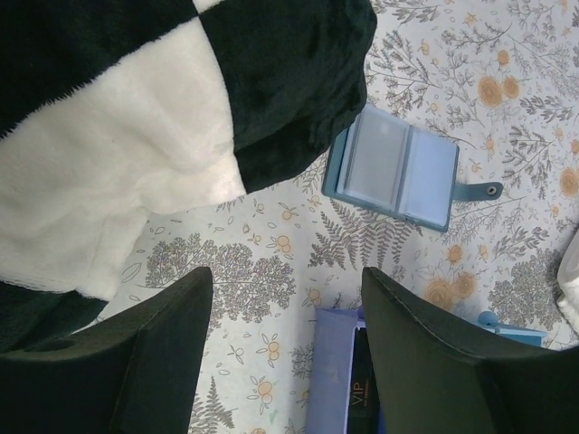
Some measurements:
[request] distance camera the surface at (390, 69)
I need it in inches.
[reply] 16.6
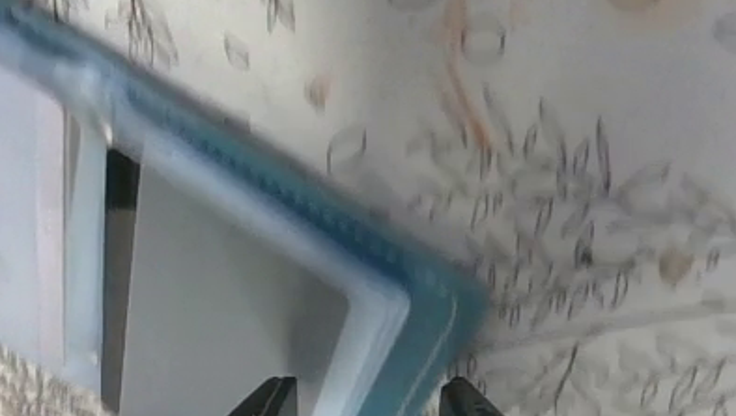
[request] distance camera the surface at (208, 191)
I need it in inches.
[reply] 5.8
